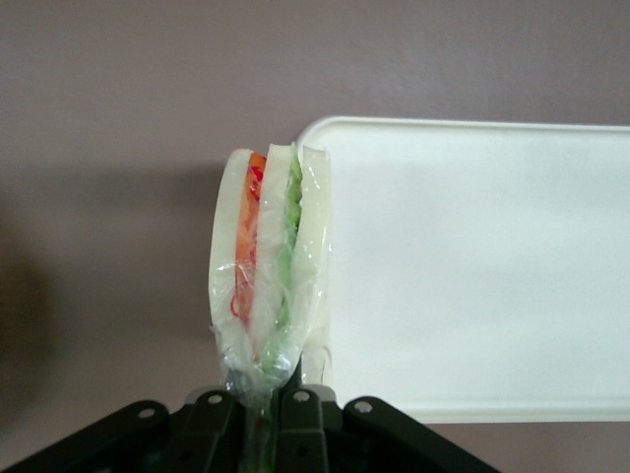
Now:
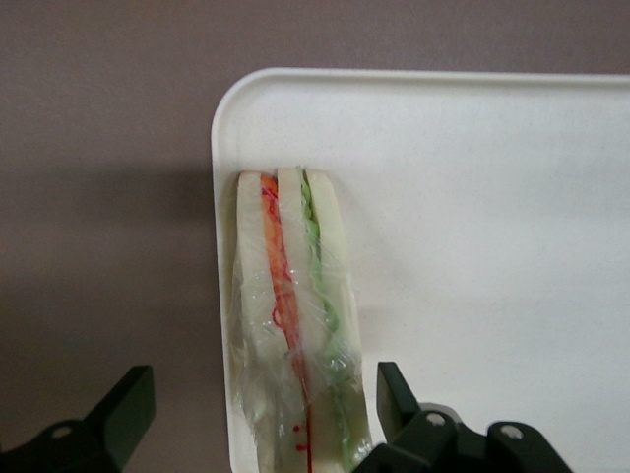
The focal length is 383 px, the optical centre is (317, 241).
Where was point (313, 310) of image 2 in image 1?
moved
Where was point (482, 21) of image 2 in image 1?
[475, 86]
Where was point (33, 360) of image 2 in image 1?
[149, 320]
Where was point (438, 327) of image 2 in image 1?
[442, 294]
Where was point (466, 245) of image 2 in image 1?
[462, 236]
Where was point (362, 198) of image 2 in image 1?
[392, 203]
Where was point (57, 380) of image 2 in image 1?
[165, 335]
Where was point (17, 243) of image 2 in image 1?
[145, 234]
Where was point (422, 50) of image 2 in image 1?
[435, 104]
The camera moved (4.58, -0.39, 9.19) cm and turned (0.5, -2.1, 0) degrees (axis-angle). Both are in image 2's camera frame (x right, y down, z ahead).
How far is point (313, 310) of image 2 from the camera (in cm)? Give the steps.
Same point in image 1: it moved, so can't triangulate
Estimated depth: about 15.4 cm
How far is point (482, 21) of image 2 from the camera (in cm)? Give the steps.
Same point in image 1: (475, 86)
Lens distortion: small
Without the rotation = (475, 86) rotated by (-0.5, 2.1, 0) degrees = (491, 87)
Shift in y = 87 - 21 = 66 px
Pixels from centre = 87 - 241 = -154 px
Depth = (focal length * move down - pixels from centre * move ahead) / shift = (383 * (-0.39) - (-154) * 9.19) / 66 = (-149.37 - (-1415.26)) / 66 = 1265.89 / 66 = 19.2 cm
